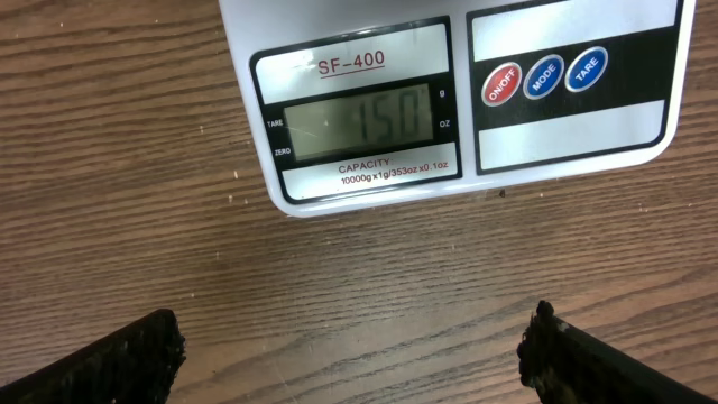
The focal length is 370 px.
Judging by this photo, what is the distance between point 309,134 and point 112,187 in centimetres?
9.5

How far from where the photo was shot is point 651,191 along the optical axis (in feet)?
0.497

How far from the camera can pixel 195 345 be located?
0.176m

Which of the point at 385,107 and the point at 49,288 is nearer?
the point at 385,107

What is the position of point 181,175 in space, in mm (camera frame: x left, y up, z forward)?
(77, 12, 155)

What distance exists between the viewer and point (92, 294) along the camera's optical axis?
0.171 m

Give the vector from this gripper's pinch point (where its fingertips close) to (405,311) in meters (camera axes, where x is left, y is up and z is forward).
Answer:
(-0.022, -0.016, 0.073)

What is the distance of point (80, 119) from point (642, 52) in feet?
0.703

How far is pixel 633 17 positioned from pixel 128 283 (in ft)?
0.742

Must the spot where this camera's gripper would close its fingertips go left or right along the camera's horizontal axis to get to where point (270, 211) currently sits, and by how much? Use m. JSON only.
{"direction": "left", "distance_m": 0.038}

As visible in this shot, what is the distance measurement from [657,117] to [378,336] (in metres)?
0.142

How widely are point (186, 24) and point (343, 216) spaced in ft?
0.322

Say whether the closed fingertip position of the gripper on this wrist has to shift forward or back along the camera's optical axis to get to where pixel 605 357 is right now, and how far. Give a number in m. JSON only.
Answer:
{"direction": "back", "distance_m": 0.025}

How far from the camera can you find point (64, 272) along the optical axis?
0.169 metres

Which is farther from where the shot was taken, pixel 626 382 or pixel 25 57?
pixel 25 57

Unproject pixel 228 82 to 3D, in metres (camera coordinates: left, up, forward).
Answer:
(0.053, 0.048, 0.145)

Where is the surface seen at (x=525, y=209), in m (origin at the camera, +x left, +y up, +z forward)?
(-0.070, -0.003, 0.155)

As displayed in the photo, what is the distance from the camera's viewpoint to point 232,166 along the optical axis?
0.505 feet

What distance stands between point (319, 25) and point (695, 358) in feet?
0.730

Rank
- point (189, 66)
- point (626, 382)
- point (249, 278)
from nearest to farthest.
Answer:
point (626, 382) < point (189, 66) < point (249, 278)

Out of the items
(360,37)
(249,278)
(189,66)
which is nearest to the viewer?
(360,37)

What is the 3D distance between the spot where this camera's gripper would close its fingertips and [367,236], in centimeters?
6.8

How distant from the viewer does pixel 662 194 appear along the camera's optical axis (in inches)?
5.98

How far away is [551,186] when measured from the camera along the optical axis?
152 millimetres

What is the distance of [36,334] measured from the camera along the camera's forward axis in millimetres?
178

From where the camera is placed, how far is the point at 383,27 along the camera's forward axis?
0.119 m

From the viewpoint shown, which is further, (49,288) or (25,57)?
(49,288)
